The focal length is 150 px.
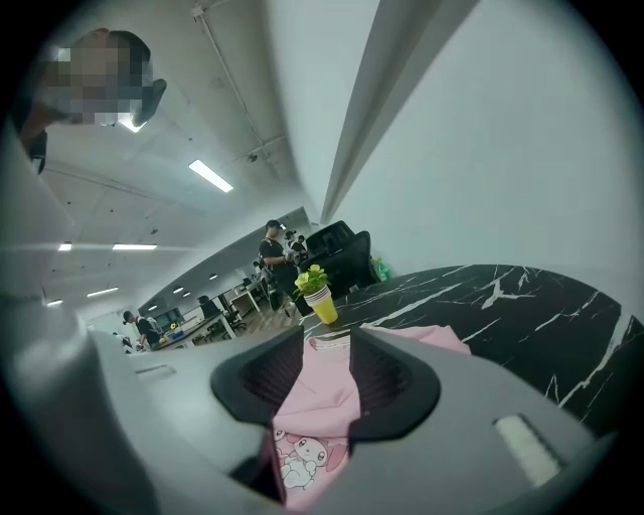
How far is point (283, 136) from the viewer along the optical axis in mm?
2314

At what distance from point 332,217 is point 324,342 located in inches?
107.54

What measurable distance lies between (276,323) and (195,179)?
11.152 ft

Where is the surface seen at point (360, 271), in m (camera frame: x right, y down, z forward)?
(0.264, 0.133, 1.128)

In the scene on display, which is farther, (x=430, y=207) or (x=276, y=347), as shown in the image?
(x=430, y=207)

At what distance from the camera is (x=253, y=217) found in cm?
379.7

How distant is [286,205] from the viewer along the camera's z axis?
12.714ft

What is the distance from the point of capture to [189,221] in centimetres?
345.9

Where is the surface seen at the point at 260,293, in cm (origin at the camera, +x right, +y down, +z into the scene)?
(-217.8, 131.6, 471.5)

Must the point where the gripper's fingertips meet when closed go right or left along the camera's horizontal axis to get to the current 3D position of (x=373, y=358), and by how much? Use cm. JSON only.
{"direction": "right", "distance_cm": 3.5}

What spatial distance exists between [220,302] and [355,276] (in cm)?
424.7

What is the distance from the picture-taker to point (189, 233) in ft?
11.508

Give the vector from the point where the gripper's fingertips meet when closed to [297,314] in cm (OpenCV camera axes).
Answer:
(-53.1, 109.5, 261.7)

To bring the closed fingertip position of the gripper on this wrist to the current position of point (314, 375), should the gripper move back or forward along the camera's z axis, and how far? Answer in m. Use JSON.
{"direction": "forward", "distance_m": 0.130}

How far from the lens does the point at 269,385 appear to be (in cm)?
6.7

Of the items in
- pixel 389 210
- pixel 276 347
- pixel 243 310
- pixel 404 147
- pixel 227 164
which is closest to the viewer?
pixel 276 347

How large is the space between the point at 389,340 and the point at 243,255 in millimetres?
5070

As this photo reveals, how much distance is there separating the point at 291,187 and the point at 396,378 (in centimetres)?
430.5

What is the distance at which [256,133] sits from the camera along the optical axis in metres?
2.019

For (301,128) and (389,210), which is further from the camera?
(301,128)

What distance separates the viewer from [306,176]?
2449 mm

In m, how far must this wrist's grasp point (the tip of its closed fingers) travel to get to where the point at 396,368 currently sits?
0.063

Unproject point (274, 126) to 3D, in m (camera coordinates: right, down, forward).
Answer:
(-0.870, -2.145, 2.043)

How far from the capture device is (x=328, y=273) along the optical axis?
1.063 m

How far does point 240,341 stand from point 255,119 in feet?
9.402

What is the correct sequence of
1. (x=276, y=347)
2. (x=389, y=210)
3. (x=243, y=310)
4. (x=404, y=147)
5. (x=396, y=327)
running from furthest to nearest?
(x=243, y=310)
(x=389, y=210)
(x=404, y=147)
(x=396, y=327)
(x=276, y=347)

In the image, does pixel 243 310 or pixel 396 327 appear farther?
pixel 243 310
